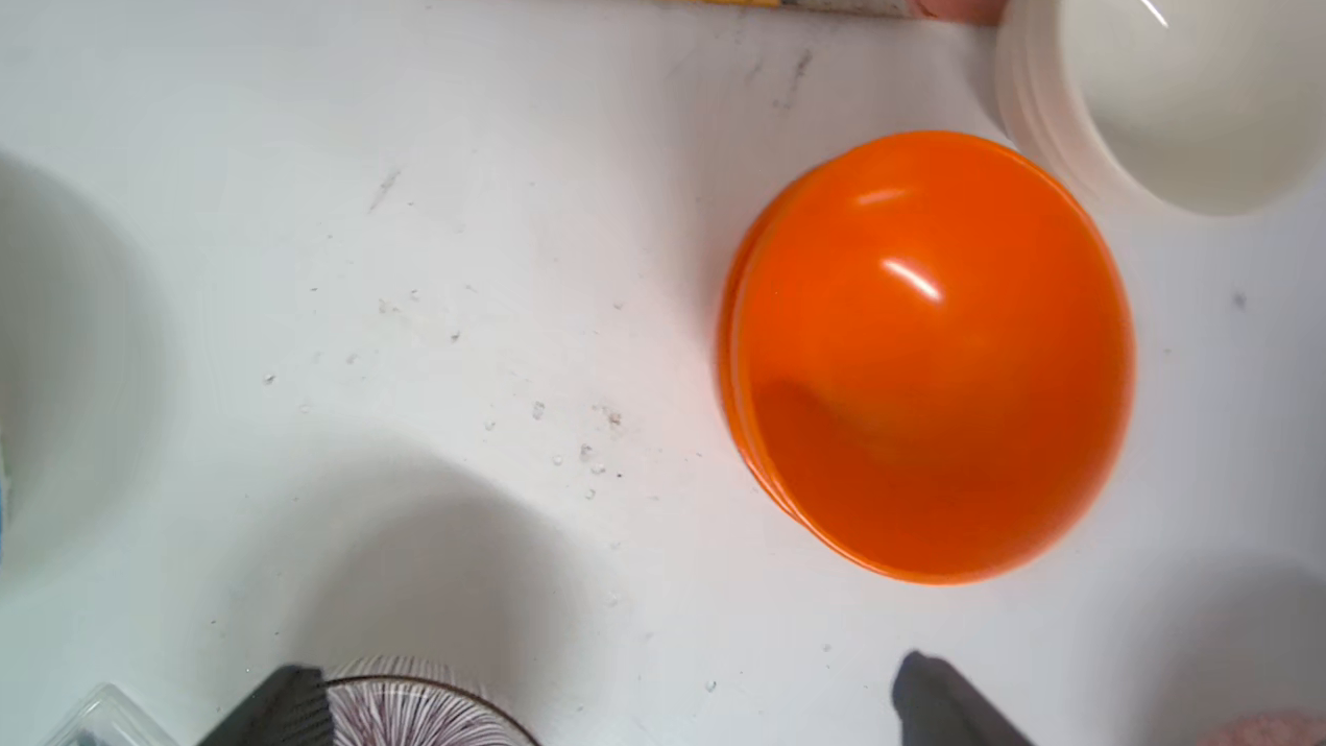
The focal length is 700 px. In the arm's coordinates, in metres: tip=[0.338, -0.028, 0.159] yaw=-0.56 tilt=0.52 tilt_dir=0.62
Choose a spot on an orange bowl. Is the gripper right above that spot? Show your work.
Orange bowl: at (924, 312)
Going straight down, the gripper lands at: (525, 454)
Offset right in the picture ≈ 0.130 m
Offset up in the picture ≈ 0.046 m
Picture right, in the arm's axes = (cos(yaw), sin(yaw)) = (cos(-0.56), sin(-0.56)) = (0.847, -0.531)
Picture up, in the arm's axes = (-sin(yaw), cos(yaw)) = (0.531, 0.847)
Move = offset right × picture right + offset up × picture up = 0.130 × (0.847, -0.531) + 0.046 × (0.531, 0.847) = (0.135, -0.030) m
Target = tip + move = (0.338, -0.028) + (0.135, -0.030) = (0.473, -0.058) m
Distance to move = √(0.135² + (-0.030)²) = 0.138 m
Lined up (within 0.02 m)? 0.138 ≥ 0.02, so no
